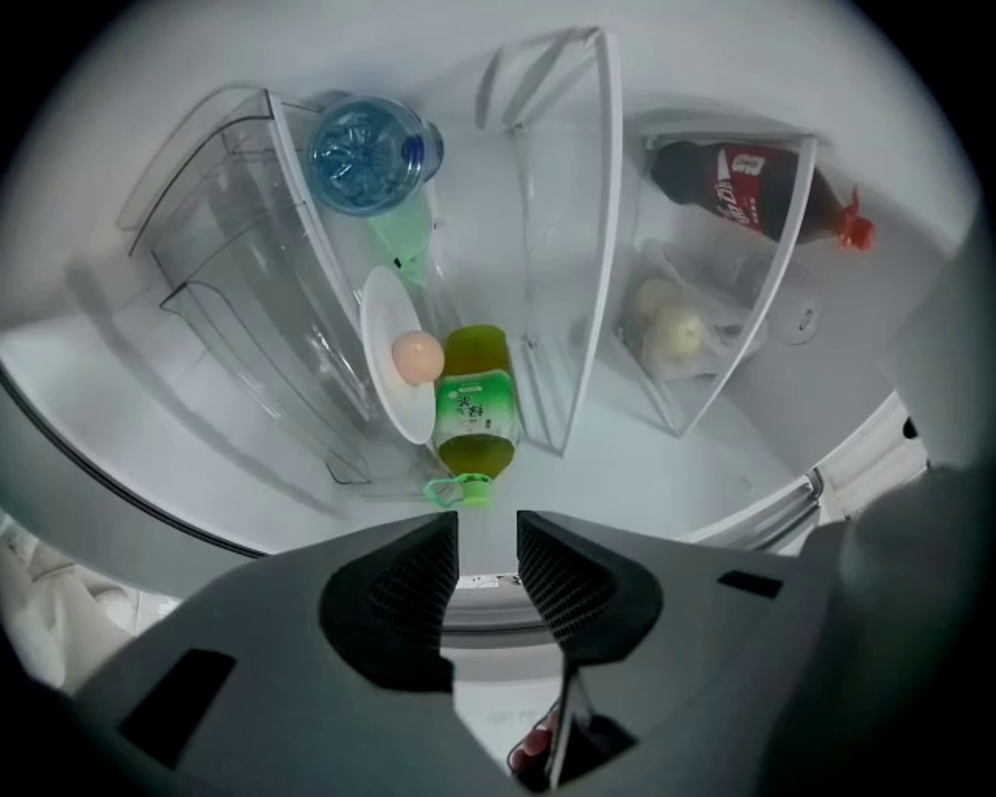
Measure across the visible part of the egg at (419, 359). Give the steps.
Physical size ≈ 4.4 cm
Edge pixels: (412, 332), (425, 382)
Size in pixels = √((425 - 412)² + (382 - 332)²) = 52 px
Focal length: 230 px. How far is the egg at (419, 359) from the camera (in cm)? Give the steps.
Depth = focal length × physical size / size in pixels = 230 × 4.4 / 52 = 19.5 cm
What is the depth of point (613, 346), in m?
0.467
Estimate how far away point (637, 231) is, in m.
0.333
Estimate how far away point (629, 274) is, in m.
0.394
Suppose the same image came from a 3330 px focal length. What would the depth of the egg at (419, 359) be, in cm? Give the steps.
Depth = focal length × physical size / size in pixels = 3330 × 4.4 / 52 = 281.8 cm
